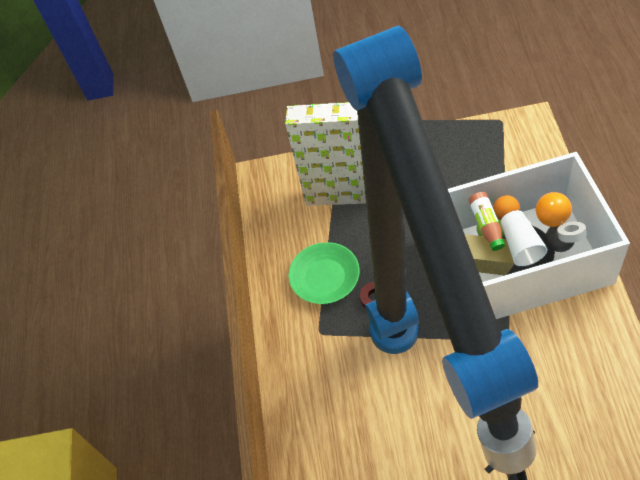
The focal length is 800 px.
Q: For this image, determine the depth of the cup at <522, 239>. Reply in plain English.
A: I'd estimate 171 centimetres.
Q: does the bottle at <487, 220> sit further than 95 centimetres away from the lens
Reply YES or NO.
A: YES.
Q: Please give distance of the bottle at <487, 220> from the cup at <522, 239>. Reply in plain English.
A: I'd say 9 centimetres.
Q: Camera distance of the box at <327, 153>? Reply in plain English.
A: Roughly 187 centimetres.
